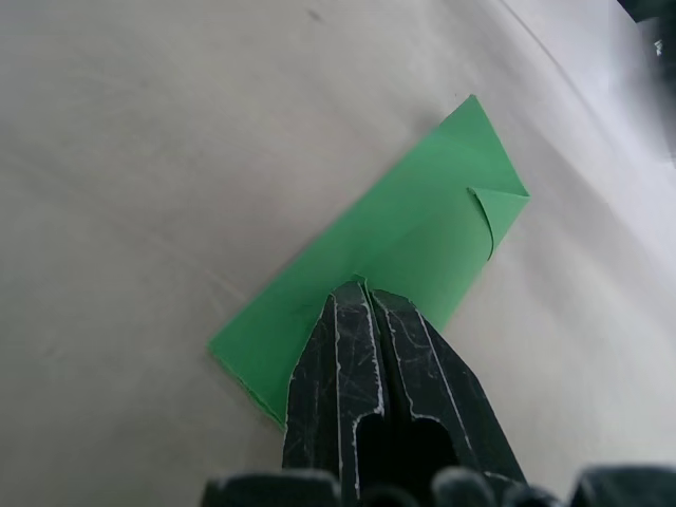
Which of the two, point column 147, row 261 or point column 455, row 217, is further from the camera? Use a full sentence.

Depth comparison of point column 147, row 261 and point column 455, row 217: the farther is point column 455, row 217.

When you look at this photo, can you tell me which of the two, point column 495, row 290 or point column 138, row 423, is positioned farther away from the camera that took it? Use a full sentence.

Of the two, point column 495, row 290 and point column 138, row 423, the farther is point column 495, row 290.

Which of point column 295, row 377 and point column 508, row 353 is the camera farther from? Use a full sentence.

Given point column 295, row 377 and point column 508, row 353, the farther one from the lens is point column 508, row 353.

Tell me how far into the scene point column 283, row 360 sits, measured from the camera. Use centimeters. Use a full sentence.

Measured from the camera, point column 283, row 360 is 8.8 centimeters away.

